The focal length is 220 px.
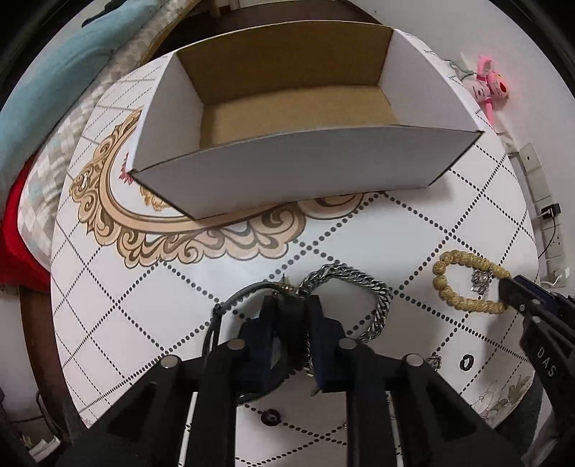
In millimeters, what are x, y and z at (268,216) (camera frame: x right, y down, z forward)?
(-13, -18, 138)

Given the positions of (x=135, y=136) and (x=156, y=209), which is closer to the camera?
(x=135, y=136)

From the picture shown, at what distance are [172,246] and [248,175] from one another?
8.2 cm

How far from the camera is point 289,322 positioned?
0.352 ft

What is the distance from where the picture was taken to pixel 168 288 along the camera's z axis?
13.3 cm

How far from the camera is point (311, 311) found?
10.0cm

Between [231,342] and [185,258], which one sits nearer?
[231,342]

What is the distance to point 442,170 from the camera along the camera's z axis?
110mm

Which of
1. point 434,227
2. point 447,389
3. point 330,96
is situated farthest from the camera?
point 330,96

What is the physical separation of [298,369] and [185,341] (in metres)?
0.075

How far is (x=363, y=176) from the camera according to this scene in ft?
0.377

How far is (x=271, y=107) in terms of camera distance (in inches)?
6.12

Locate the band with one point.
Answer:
(295, 341)

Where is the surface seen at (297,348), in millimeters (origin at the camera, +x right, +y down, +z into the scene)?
(4, 56, 108)

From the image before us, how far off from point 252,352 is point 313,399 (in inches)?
2.97

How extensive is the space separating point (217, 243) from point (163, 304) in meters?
0.059

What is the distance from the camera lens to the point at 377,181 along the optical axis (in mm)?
123

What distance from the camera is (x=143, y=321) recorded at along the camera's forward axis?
0.129 meters
